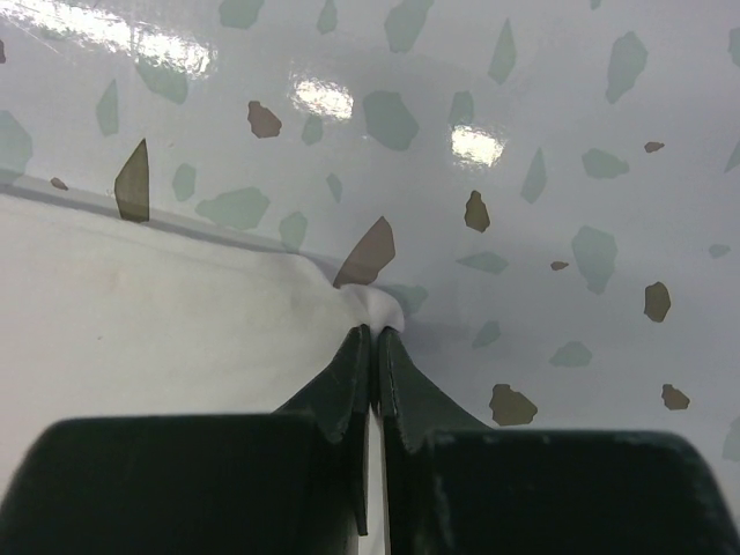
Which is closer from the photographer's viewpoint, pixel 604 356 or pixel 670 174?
pixel 670 174

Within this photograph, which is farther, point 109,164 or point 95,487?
point 109,164

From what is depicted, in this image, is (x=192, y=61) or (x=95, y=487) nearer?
(x=95, y=487)

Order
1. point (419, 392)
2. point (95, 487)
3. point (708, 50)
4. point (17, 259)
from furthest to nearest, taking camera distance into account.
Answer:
point (17, 259), point (708, 50), point (419, 392), point (95, 487)

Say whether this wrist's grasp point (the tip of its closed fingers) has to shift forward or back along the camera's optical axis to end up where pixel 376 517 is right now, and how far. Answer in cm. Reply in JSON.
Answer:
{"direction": "forward", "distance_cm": 2.6}

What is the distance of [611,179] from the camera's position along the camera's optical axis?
132 millimetres

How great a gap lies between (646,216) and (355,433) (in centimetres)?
11.3

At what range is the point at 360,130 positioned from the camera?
130 millimetres

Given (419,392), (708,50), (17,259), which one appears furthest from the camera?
(17,259)

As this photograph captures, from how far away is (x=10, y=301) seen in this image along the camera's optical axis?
14.9 centimetres

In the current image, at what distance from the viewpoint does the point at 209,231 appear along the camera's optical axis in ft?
0.466

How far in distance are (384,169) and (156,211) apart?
0.072m

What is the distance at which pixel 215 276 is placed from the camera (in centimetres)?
14.5

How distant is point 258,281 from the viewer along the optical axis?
0.145 meters

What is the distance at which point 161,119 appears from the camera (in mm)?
131

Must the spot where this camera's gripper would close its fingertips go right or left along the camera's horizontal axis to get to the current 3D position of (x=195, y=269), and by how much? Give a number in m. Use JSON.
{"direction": "left", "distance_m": 0.057}

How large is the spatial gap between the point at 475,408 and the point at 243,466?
5.50 inches

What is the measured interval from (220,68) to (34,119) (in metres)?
0.059

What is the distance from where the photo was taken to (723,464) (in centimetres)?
16.5

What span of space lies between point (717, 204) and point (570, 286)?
0.157 ft

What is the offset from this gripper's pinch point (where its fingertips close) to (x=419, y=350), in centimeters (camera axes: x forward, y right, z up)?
(0.4, 1.5, -0.4)

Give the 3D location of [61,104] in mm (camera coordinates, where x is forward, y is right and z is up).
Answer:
(130, -92, 52)

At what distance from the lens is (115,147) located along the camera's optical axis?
0.134 m

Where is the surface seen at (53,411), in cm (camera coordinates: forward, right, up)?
(16.4, -11.9, -4.6)

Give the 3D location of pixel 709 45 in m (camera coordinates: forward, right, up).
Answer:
(0.119, 0.088, 0.063)

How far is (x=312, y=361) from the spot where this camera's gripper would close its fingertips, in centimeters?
2.3

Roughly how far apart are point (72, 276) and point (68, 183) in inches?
1.18
